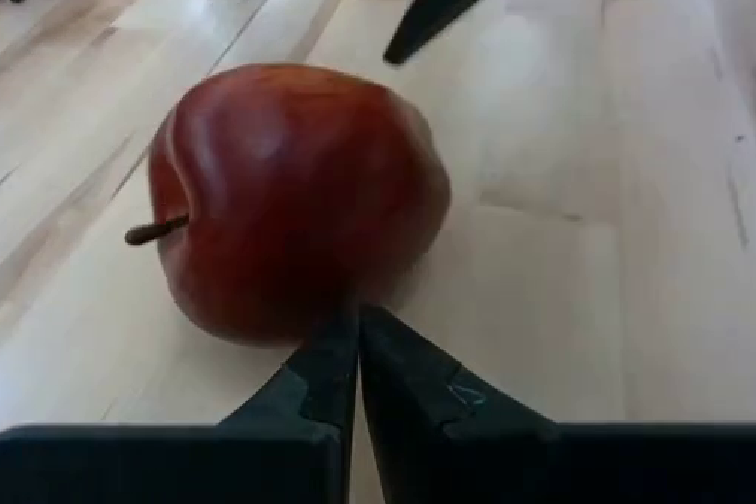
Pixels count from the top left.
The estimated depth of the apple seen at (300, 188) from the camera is 4 in.
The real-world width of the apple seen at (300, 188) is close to 3 in.
